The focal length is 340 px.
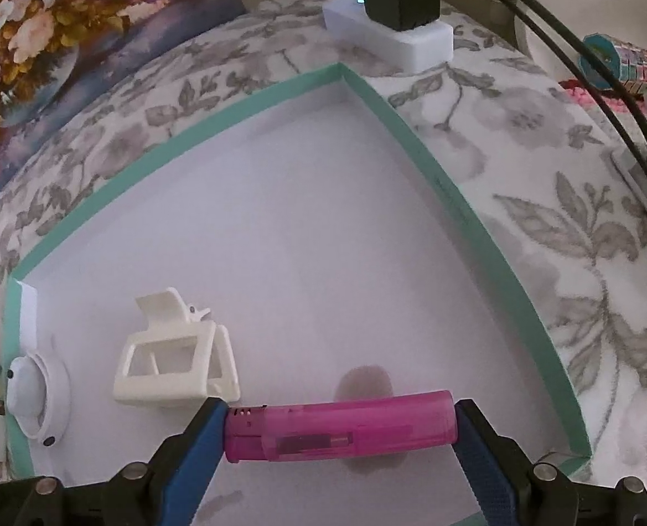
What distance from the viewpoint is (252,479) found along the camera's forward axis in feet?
0.40

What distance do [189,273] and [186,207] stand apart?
0.151ft

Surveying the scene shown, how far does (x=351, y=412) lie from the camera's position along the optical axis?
103 mm

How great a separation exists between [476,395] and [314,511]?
8.2 cm

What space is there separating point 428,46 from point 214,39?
24.6cm

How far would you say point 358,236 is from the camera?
159 mm

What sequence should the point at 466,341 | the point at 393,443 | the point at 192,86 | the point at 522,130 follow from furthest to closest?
1. the point at 192,86
2. the point at 522,130
3. the point at 466,341
4. the point at 393,443

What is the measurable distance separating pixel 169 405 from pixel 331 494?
3.00 inches

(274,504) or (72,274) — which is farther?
(72,274)

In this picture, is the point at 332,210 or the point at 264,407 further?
the point at 332,210

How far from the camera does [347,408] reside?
0.10 m

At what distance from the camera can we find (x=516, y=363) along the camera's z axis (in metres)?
0.12

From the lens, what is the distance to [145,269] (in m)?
0.18

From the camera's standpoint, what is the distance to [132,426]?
144mm

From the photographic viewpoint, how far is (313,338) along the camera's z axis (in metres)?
0.14

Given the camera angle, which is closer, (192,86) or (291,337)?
(291,337)

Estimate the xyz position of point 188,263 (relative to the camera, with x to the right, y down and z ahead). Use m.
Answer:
(-0.074, -0.001, 0.176)

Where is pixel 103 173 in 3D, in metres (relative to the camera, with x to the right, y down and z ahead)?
(-0.189, -0.084, 0.244)

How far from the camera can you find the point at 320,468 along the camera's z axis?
119 millimetres

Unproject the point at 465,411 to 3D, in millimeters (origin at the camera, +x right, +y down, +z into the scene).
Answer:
(44, 45, 92)

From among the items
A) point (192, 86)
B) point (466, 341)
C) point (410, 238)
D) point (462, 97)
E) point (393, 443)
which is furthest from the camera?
point (192, 86)

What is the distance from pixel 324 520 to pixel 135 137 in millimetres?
309

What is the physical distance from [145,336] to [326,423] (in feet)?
0.30
